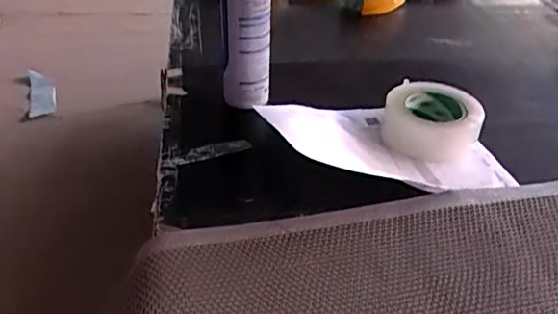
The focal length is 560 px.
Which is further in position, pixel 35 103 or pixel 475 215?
pixel 35 103

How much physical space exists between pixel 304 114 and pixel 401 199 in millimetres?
189

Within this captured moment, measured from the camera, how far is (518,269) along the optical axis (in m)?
0.575

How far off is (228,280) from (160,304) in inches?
2.63

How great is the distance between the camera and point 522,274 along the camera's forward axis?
569 millimetres

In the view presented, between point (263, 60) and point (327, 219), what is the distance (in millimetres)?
266

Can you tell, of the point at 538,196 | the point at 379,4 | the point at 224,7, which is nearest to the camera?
the point at 538,196

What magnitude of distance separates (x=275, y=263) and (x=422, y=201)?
0.644 feet

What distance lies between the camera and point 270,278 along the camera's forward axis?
54.3cm

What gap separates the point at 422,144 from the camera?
0.731 metres

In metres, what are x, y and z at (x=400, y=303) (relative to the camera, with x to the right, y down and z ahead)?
(0.115, 0.139, 0.531)

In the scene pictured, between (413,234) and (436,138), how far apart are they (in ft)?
0.574

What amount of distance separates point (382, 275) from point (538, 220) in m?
0.210

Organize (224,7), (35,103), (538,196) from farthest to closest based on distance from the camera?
(35,103) → (224,7) → (538,196)

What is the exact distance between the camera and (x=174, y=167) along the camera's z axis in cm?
68.0

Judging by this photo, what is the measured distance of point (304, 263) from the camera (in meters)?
0.559

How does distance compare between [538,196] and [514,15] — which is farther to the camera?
[514,15]

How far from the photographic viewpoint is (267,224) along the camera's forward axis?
598mm

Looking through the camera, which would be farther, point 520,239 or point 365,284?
point 520,239

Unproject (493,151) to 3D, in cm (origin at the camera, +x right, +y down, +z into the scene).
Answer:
(28.2, -0.7, 74.1)

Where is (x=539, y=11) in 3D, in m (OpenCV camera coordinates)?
(0.532, -0.298, 1.148)

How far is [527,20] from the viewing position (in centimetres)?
111.4

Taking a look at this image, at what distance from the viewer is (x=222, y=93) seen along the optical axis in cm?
79.8
